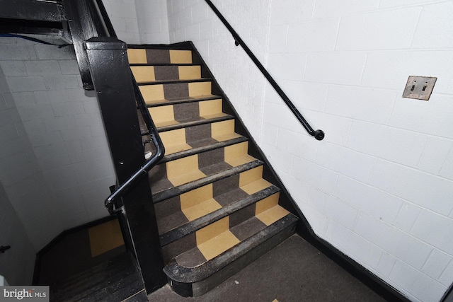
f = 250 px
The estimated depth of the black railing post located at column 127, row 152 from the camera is 124 cm.
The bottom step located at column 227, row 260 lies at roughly 164 cm from the camera.
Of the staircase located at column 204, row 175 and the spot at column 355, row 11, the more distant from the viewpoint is the staircase located at column 204, row 175.
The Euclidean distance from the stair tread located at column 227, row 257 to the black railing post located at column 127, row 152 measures 97 cm.
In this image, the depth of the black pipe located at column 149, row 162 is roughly 122 cm.
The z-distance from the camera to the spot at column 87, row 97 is 257 cm.
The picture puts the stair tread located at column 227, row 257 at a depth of 166 cm.
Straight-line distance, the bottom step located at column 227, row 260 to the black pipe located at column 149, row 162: 88 cm.
